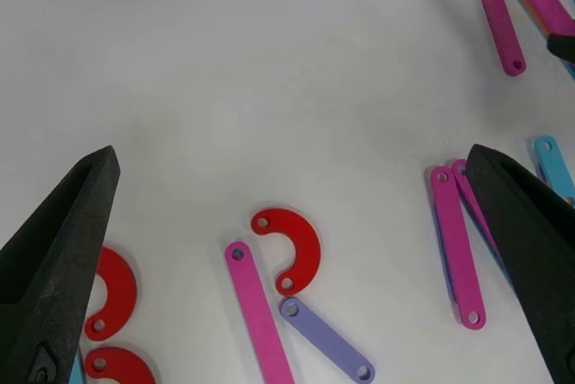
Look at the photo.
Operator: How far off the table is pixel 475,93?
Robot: It's 0 centimeters up.
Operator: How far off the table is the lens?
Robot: The camera is at 35 centimeters.
